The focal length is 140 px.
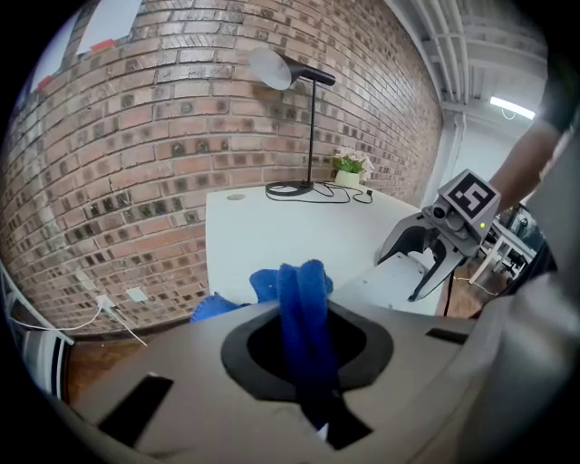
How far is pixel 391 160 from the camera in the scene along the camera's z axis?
39.53 inches

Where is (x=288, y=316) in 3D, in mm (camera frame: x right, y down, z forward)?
(-8, 55, 73)

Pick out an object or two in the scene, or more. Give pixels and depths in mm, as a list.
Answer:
- strip (393, 279): 149 mm
- blue cloth (304, 309): 76 mm

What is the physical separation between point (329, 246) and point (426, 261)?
0.22m

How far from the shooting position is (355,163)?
601mm

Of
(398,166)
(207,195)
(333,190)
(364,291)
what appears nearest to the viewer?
(364,291)

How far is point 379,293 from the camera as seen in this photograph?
13.6 cm

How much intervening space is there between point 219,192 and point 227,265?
0.35 metres

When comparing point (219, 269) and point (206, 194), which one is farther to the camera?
point (206, 194)

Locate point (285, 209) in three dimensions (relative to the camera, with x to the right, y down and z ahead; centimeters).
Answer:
(-4.2, -4.4, 35.8)

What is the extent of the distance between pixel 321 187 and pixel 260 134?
32.9 cm

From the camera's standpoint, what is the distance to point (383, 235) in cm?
29.9

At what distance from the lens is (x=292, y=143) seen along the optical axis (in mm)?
507

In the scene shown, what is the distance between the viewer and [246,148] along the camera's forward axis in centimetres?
42.5

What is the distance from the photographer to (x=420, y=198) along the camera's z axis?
250.6 centimetres

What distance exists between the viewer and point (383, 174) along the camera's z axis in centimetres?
102.8

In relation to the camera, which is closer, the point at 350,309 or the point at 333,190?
the point at 350,309

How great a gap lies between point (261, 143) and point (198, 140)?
214mm
